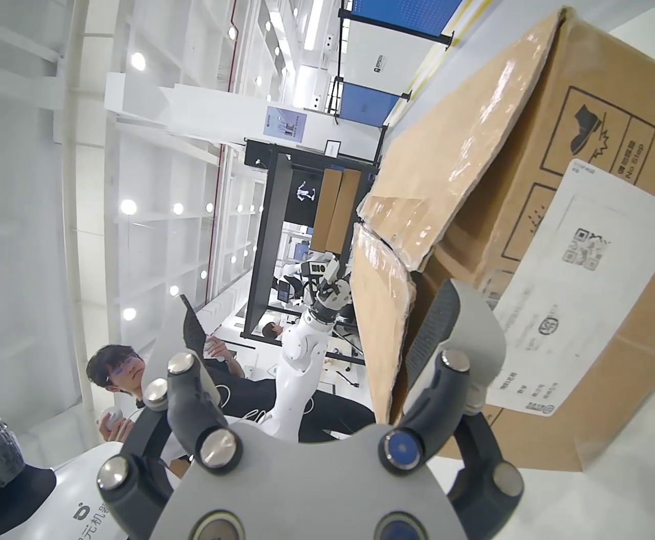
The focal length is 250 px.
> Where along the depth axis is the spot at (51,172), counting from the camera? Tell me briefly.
Seen from the camera, the spot at (51,172) lies at a depth of 2916 mm.
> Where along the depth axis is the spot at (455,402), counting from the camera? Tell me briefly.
Seen from the camera, the spot at (455,402) lies at a depth of 68 mm.
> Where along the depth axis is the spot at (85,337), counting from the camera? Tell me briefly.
Seen from the camera, the spot at (85,337) lies at a depth of 3496 mm.
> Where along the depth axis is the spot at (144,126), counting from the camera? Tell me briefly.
Seen from the camera, the spot at (144,126) lies at a depth of 3650 mm.
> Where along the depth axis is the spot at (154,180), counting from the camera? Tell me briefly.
Seen from the camera, the spot at (154,180) lies at a depth of 4077 mm.
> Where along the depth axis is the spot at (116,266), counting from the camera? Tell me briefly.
Seen from the camera, the spot at (116,266) lies at a depth of 3604 mm.
